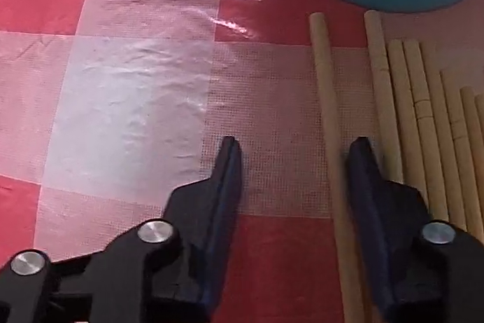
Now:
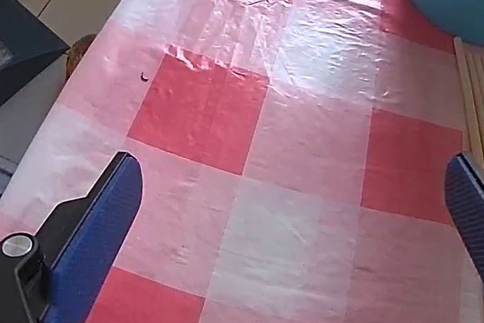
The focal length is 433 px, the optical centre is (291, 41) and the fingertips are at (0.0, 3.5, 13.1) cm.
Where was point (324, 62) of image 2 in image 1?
[116, 136]
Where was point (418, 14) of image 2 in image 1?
out of view
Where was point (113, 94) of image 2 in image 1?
out of view
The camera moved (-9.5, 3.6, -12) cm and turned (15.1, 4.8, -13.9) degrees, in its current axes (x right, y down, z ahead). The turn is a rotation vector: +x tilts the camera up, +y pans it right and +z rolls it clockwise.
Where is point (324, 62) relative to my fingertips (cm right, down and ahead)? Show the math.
Match in image 1: (116, 136)
Lens distortion: significant, but it mostly cancels in the depth
Without the rotation = (116, 136) rotated by (-15.1, -4.8, 13.9) degrees = (19, 214)
Shift in x = 19 - 324 = -305 px
Pixels from centre = 19 - 291 = -272 px
Depth = (focal length * move right - pixels from centre * move ahead) / shift = (433 * (-9.5) - (-272) * (-12)) / (-305) = (-4113.5 - 3264) / (-305) = -7377.5 / (-305) = 24.2 cm
Right of the camera = (x - centre x) * depth / focal length = (324 - 291) * 24.2 / 433 = 1.8 cm
Down from the camera = (y - centre y) * depth / focal length = (62 - 41) * 24.2 / 433 = 1.2 cm
Offset = (right, down, depth) - fingertips = (1.8, 1.2, 24.2) - (0.0, 3.5, 13.1) = (1.8, -2.3, 11.1) cm
Would the fingertips close on that exact spot? no
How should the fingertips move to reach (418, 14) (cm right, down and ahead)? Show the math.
Match in image 1: out of view, so can't triangulate
Depth ~ 27.7 cm
Right of the camera ~ 8.4 cm
Down from the camera ~ -1.8 cm
Offset = (right, down, depth) - fingertips = (8.4, -1.8, 27.7) - (0.0, 3.5, 13.1) = (8.4, -5.3, 14.6) cm
Would the fingertips close on that exact spot? no
